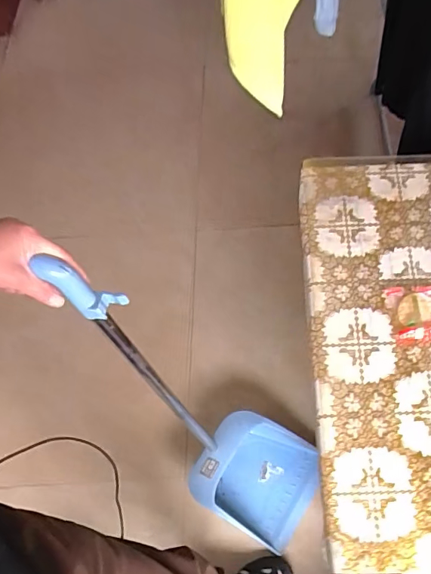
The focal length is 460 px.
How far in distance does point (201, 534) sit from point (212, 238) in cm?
90.5

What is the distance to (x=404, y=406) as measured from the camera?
66.7cm

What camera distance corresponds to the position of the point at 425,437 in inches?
24.94

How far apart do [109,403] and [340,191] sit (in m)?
0.795

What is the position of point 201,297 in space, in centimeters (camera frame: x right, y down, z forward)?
(-3.0, 4.6, 146.0)

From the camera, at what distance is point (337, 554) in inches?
22.27

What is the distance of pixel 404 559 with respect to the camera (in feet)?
1.778

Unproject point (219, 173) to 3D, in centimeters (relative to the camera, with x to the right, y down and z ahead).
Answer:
(3.4, -36.1, 172.0)

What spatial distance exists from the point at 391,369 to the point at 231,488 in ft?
1.819

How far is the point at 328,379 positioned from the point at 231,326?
2.158 ft

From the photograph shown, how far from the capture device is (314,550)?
0.922 m

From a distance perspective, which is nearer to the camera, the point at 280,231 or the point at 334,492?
the point at 334,492

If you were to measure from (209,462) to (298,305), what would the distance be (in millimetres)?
537

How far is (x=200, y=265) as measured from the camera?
1524 mm

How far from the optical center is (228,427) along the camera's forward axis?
1.049 m

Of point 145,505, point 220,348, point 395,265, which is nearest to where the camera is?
point 395,265

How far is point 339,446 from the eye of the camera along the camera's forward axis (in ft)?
2.136

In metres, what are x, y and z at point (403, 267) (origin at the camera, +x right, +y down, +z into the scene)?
(0.343, -0.034, 0.811)

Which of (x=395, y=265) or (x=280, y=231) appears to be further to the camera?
(x=280, y=231)

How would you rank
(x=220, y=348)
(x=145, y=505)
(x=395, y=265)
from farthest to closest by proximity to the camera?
(x=220, y=348) > (x=145, y=505) > (x=395, y=265)

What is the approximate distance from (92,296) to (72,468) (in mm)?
780

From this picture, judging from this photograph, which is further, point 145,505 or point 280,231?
point 280,231

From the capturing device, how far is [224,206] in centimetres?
160.5
